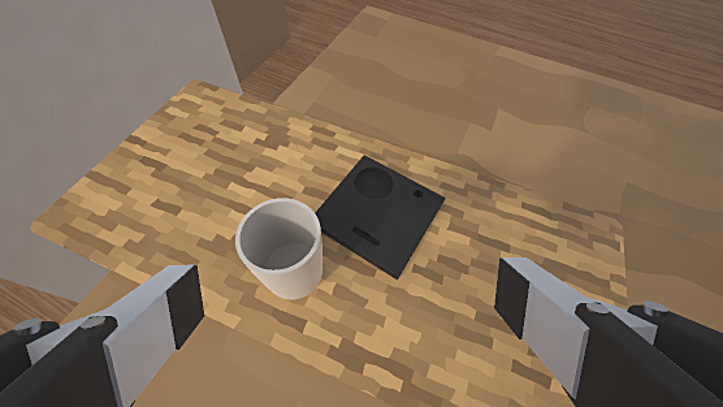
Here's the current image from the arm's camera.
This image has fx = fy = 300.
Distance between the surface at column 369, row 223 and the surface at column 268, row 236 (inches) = 3.3
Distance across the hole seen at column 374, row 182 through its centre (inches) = 1.4
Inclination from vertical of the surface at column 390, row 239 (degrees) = 90
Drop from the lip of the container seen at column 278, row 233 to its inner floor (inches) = 2.4
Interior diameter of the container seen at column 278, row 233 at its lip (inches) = 1.8
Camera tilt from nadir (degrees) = 31
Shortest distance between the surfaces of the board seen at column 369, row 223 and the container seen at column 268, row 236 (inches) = 0.6
